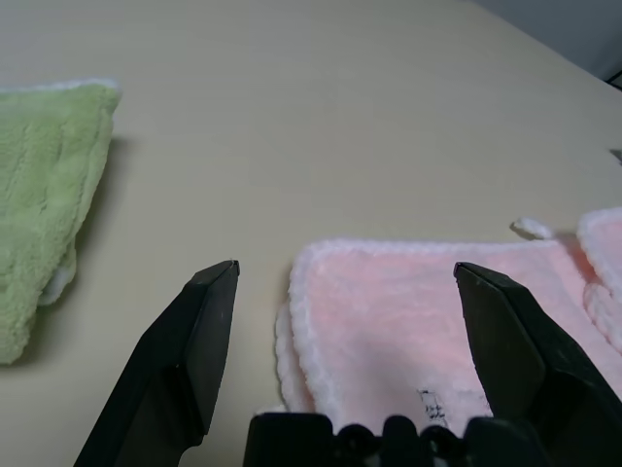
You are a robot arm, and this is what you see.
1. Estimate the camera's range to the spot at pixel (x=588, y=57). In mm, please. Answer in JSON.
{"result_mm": 1720}
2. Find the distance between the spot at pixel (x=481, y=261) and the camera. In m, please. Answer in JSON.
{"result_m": 0.253}
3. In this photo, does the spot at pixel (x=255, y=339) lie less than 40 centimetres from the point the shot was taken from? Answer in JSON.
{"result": true}
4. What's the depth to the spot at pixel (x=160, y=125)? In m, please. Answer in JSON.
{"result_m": 0.289}
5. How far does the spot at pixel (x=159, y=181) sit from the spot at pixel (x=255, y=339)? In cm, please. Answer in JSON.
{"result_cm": 12.6}
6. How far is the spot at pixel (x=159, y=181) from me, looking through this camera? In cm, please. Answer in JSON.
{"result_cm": 24.6}
